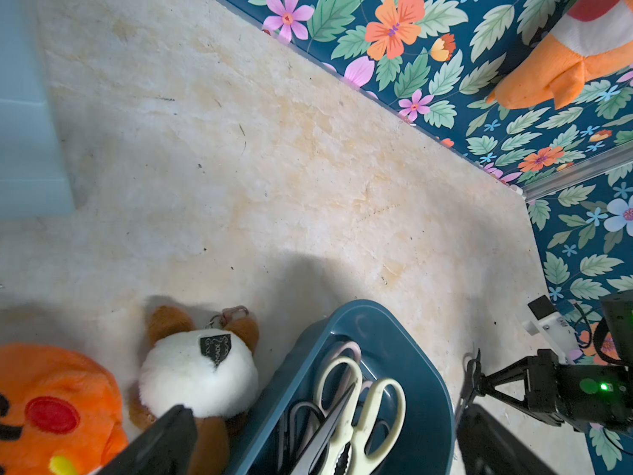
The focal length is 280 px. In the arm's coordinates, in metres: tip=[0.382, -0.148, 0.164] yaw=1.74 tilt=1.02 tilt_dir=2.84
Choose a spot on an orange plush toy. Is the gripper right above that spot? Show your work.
Orange plush toy: pixel (29, 402)
Spot straight below the gripper: (211, 400)
Offset right in the image ~ -0.089 m
Offset up in the image ~ 0.003 m
Image right, in the arm's axes = (cos(yaw), sin(yaw)) = (cos(1.74), sin(1.74)) = (-0.168, 0.986)
Image up, in the arm's axes = (-sin(yaw), cos(yaw)) = (-0.986, -0.168)
Move = offset right * image right + offset up * image up = -0.089 * (-0.168, 0.986) + 0.003 * (-0.986, -0.168) = (0.012, -0.088) m
New position = tip + move = (0.382, -0.148) + (0.012, -0.088) = (0.394, -0.236) m
Distance to move = sqrt(0.012**2 + (-0.088)**2) = 0.089 m
Lined up (within 0.02 m)? 0.089 >= 0.02, so no
